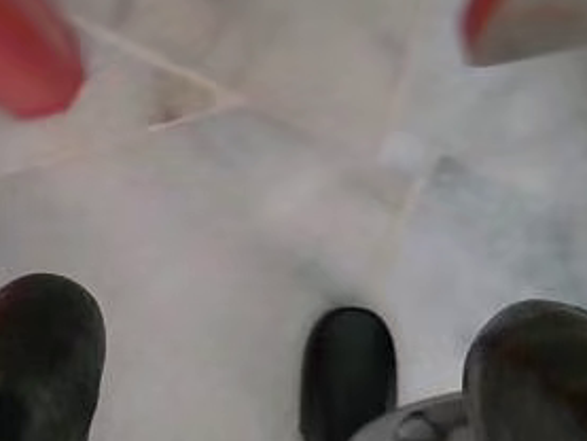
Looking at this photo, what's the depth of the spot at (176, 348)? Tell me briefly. 65.4 cm.
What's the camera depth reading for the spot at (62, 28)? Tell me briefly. Somewhere near 63.8 cm.
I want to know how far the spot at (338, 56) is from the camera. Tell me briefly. Estimated at 67.5 cm.
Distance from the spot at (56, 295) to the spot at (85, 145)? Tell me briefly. About 58.5 cm, straight-line.
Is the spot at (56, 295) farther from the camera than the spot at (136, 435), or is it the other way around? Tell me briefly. Farther: the spot at (136, 435)
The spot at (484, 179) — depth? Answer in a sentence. That's 67.2 cm.
